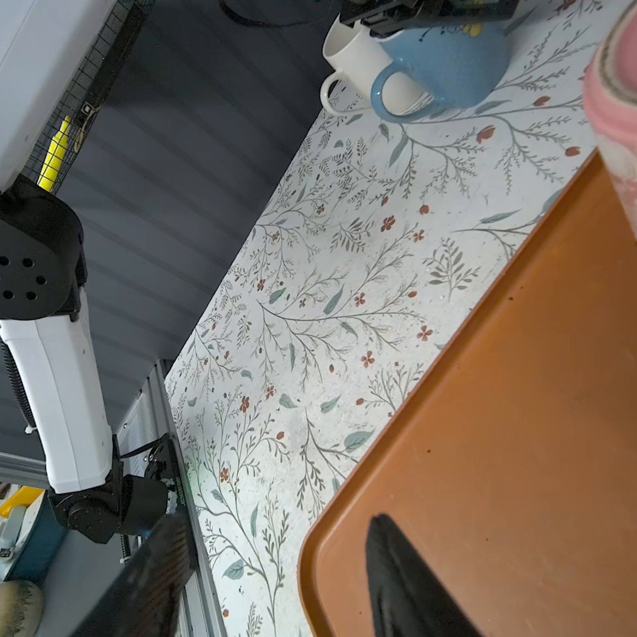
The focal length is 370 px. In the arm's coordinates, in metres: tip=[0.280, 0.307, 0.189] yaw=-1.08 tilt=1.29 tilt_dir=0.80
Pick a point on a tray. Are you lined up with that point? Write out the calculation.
Tray: at (594, 466)
Going straight down, the gripper lands at: (523, 587)
Gap right in the image ≈ 0.051 m
Gap up in the image ≈ 0.043 m
Image right, in the arm's axes = (cos(yaw), sin(yaw)) = (cos(-1.08), sin(-1.08)) = (0.471, -0.882)
Image up, in the arm's axes = (-sin(yaw), cos(yaw)) = (0.882, 0.471)
Move = gap right · image right + gap up · image up = 0.051 · (0.471, -0.882) + 0.043 · (0.882, 0.471) = (0.062, -0.025) m
New position = tip + move = (0.280, 0.307) + (0.062, -0.025) = (0.342, 0.282) m
Length of the move = √(0.062² + (-0.025)²) = 0.067 m
Lined up (within 0.02 m)? 0.067 ≥ 0.02, so no
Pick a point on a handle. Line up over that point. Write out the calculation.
Handle: at (399, 67)
Going straight down, the gripper lands at: (523, 587)
Gap right in the image ≈ 0.069 m, after correcting for the viewing angle (in raw pixels, the point is left of the landing spot)
Gap up in the image ≈ 0.337 m
Image right, in the arm's axes = (cos(yaw), sin(yaw)) = (cos(-1.08), sin(-1.08)) = (0.471, -0.882)
Image up, in the arm's axes = (-sin(yaw), cos(yaw)) = (0.882, 0.471)
Move = gap right · image right + gap up · image up = 0.069 · (0.471, -0.882) + 0.337 · (0.882, 0.471) = (0.330, 0.098) m
New position = tip + move = (0.280, 0.307) + (0.330, 0.098) = (0.610, 0.405) m
Length of the move = √(0.330² + 0.098²) = 0.344 m
Lined up to begin with (within 0.02 m)? 0.344 ≥ 0.02, so no
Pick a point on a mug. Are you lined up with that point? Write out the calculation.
Mug: at (455, 58)
Going straight down, the gripper lands at: (523, 587)
Gap right in the image ≈ 0.104 m, after correcting for the viewing angle (in raw pixels, the point is left of the landing spot)
Gap up in the image ≈ 0.330 m
Image right, in the arm's axes = (cos(yaw), sin(yaw)) = (cos(-1.08), sin(-1.08)) = (0.471, -0.882)
Image up, in the arm's axes = (-sin(yaw), cos(yaw)) = (0.882, 0.471)
Move = gap right · image right + gap up · image up = 0.104 · (0.471, -0.882) + 0.330 · (0.882, 0.471) = (0.340, 0.064) m
New position = tip + move = (0.280, 0.307) + (0.340, 0.064) = (0.620, 0.371) m
Length of the move = √(0.340² + 0.064²) = 0.346 m
Lined up (within 0.02 m)? 0.346 ≥ 0.02, so no
